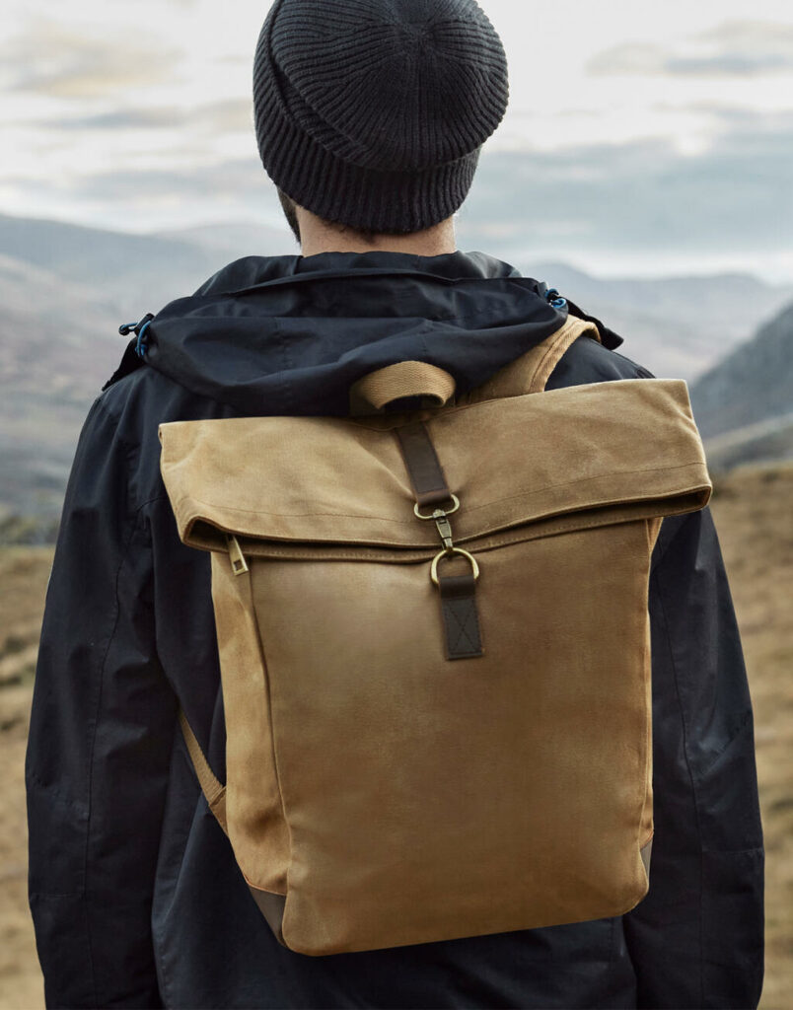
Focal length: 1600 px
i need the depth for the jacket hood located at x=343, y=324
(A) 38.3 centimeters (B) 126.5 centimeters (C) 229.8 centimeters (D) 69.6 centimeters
B

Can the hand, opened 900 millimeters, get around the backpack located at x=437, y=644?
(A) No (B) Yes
B

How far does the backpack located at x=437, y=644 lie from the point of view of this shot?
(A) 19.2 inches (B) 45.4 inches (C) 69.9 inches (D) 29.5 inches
B

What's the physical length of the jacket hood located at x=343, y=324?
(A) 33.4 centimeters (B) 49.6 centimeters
A

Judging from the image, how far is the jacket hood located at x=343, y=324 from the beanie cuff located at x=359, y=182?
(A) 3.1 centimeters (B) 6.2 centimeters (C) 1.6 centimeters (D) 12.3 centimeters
D

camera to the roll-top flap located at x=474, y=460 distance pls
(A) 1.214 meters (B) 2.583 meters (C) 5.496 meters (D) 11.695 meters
A

